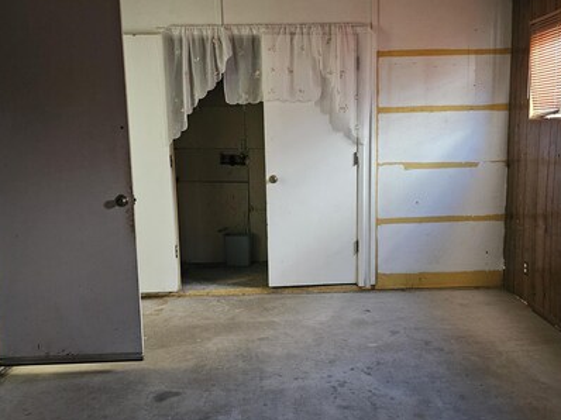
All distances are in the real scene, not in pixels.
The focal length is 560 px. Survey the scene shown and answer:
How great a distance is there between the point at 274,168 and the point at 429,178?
131 centimetres

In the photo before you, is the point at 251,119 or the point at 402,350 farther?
the point at 251,119

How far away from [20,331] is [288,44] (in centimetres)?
286

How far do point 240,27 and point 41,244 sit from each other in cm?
235

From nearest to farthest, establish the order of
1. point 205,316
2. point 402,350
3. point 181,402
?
point 181,402 → point 402,350 → point 205,316

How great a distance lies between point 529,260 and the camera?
421 cm

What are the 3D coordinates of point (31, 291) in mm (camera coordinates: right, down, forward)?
(-1424, 467, 3264)

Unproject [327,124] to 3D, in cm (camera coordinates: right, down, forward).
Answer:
(40, -71, 467)

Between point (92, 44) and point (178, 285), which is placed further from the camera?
point (178, 285)

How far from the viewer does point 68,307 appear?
3294 mm

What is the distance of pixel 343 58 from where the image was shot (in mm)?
4549

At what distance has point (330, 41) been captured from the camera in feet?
14.9

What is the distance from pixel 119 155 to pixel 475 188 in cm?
296

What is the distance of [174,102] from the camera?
15.3 ft

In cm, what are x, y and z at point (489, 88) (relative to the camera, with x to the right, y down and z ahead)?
(173, -101, 459)

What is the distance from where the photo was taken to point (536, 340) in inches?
139

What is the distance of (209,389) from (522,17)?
359 cm

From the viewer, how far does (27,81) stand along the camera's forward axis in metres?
3.14

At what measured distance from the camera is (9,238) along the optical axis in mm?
3224

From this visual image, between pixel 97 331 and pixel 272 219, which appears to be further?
pixel 272 219

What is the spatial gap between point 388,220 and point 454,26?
1677mm

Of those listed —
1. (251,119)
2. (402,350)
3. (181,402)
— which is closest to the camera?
(181,402)

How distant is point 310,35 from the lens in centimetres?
453
